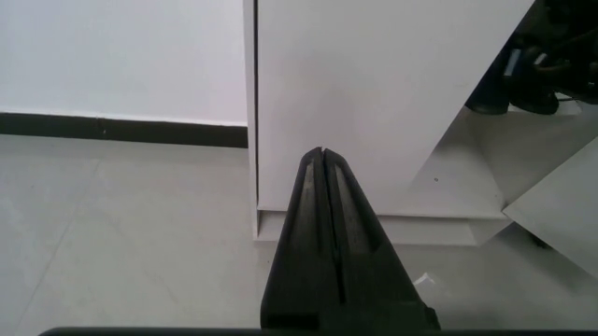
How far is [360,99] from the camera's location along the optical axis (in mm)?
367

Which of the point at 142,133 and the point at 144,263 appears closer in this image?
the point at 144,263

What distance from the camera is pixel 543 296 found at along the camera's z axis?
0.680m

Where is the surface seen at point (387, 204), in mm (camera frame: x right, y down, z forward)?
(172, 60, 559)

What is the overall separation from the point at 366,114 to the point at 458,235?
51.7cm

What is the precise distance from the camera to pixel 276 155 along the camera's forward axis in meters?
0.441

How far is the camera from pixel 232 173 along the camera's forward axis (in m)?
0.769

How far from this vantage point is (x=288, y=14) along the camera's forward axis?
0.942 ft

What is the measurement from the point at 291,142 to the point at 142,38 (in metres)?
0.414

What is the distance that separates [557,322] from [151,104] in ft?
3.443

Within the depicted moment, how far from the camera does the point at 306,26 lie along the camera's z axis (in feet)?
0.972

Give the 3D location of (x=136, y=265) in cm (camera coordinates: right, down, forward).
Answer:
(-32.6, 19.2, 61.9)

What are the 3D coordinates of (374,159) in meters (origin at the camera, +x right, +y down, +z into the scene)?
(0.120, -0.020, 0.454)

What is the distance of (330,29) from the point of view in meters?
0.300

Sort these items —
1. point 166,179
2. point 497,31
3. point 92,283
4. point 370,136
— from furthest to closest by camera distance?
point 166,179
point 92,283
point 370,136
point 497,31

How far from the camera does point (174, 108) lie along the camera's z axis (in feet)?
2.383

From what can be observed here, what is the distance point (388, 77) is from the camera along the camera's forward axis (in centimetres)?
34.4

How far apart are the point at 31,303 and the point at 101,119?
1.373 feet

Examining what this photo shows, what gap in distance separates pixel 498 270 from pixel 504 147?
297 mm

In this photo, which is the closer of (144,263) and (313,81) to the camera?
(313,81)

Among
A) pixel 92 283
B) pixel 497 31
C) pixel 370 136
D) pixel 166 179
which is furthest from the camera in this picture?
pixel 166 179

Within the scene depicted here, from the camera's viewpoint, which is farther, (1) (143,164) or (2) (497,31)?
(1) (143,164)

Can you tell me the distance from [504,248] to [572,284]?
0.543ft
